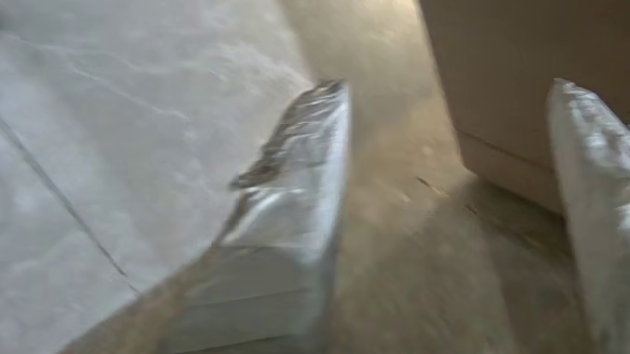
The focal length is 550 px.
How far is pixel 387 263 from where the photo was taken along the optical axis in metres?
0.63

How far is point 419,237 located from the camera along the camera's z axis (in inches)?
25.13

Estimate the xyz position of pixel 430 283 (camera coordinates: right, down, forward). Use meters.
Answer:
(0.124, 0.113, 0.581)

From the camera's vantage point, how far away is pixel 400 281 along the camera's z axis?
0.60 m

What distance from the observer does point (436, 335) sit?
20.91 inches

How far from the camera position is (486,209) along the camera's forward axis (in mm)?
629

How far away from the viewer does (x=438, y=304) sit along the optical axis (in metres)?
0.56

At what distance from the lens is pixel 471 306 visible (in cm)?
53.9

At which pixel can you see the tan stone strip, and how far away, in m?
(413, 285), 0.589 m

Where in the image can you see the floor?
[68,105]

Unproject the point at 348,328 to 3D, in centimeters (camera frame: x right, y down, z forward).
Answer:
(3.8, 15.7, 58.6)

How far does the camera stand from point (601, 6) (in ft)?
1.18
